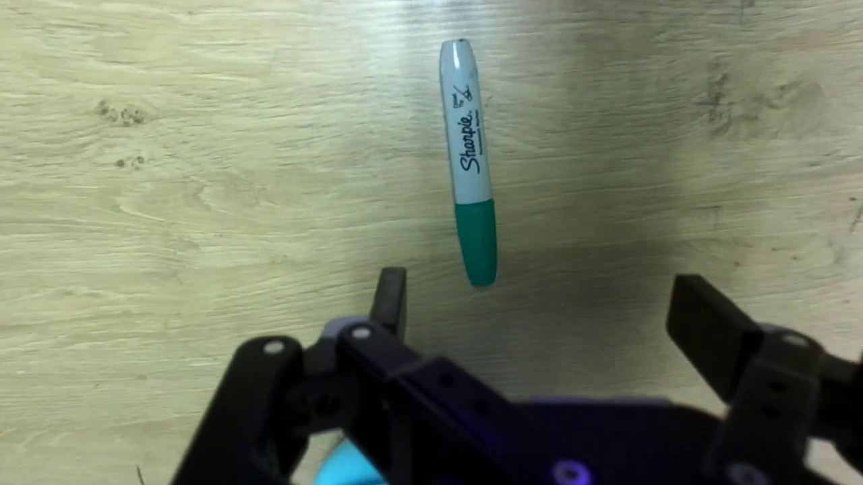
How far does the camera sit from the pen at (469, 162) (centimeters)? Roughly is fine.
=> 28 cm
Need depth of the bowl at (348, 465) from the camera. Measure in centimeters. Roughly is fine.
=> 32 cm
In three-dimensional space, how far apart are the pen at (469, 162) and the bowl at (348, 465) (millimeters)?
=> 210 mm
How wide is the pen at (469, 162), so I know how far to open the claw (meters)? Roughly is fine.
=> 0.02 m
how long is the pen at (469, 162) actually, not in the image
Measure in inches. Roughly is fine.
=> 6 in
